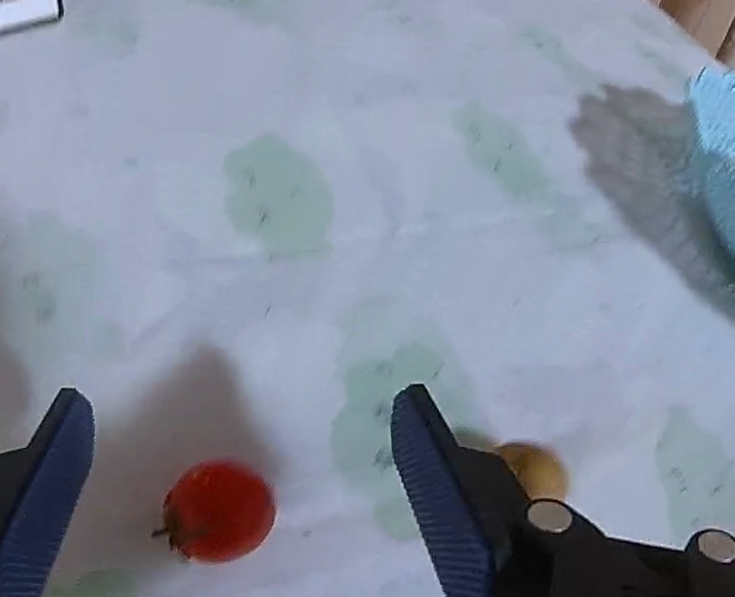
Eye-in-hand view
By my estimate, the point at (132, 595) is 0.134 metres from the camera.
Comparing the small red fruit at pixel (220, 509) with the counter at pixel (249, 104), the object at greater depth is the counter.
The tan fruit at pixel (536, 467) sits 0.164 metres from the camera.
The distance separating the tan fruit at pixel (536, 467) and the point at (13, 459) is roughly 0.134 metres.
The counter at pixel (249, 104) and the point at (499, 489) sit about 0.228 metres from each other.
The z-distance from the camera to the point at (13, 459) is 0.080 metres.
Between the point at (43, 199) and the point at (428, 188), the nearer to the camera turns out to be the point at (43, 199).
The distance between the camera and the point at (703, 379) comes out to 0.233 metres.
